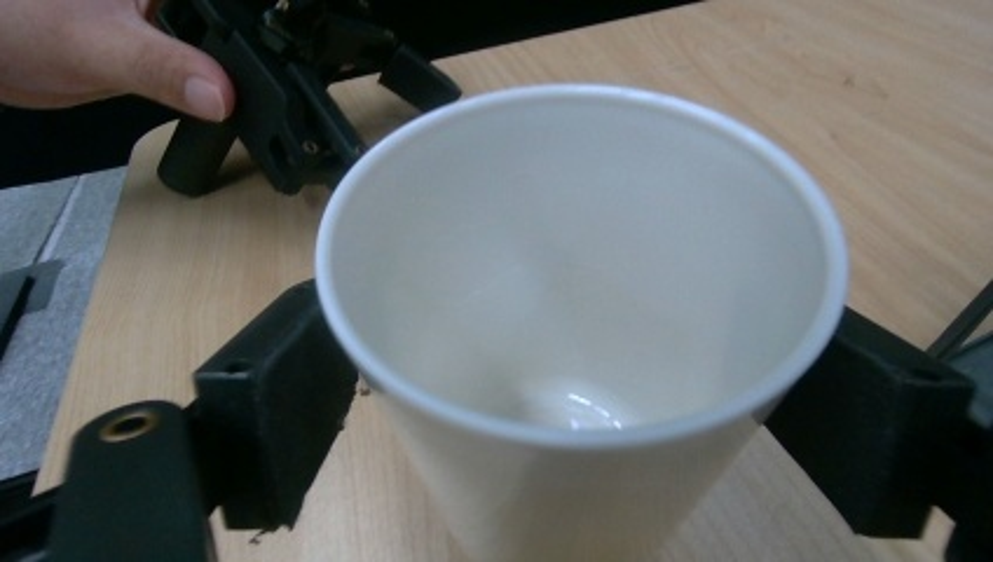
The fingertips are 6.3 cm off the work surface.
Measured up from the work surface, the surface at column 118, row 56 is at 8.4 cm.
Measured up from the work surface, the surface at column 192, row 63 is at 8.1 cm.
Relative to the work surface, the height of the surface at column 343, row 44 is 5.8 cm.
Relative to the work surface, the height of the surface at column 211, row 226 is 0.0 cm.
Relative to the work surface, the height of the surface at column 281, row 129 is 6.1 cm.
